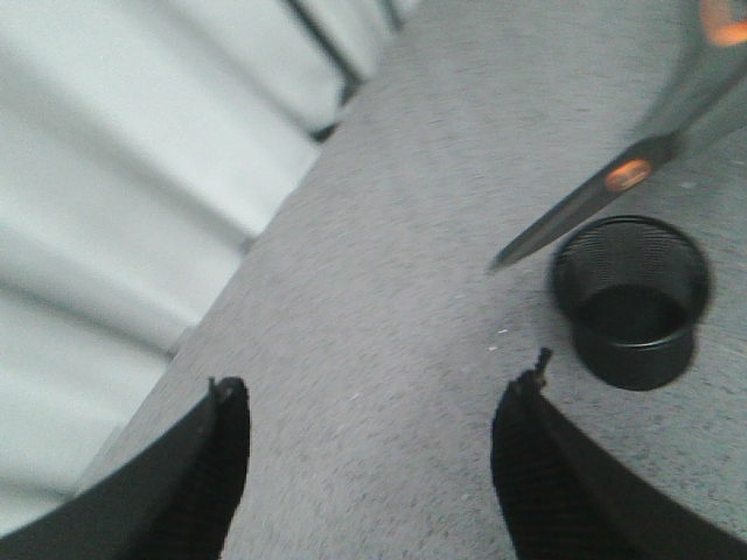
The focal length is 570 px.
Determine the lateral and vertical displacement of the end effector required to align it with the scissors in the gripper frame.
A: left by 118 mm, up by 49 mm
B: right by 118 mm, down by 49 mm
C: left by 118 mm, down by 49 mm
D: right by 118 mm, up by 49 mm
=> D
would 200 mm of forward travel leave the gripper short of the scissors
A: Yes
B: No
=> B
